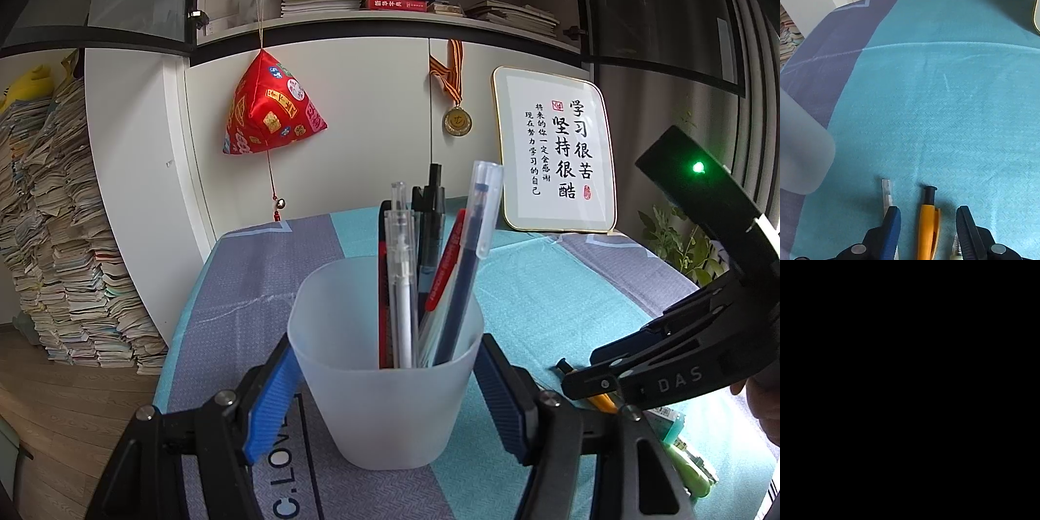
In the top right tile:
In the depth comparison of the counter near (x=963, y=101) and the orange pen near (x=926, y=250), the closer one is the orange pen.
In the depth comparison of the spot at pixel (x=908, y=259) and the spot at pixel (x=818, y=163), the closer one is the spot at pixel (x=908, y=259).
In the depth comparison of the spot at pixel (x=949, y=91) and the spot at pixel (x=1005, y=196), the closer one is the spot at pixel (x=1005, y=196).
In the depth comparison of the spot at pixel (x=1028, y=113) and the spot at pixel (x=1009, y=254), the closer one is the spot at pixel (x=1009, y=254).
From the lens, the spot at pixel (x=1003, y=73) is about 17 cm away.
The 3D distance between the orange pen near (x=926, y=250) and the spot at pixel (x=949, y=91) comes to 13 cm.
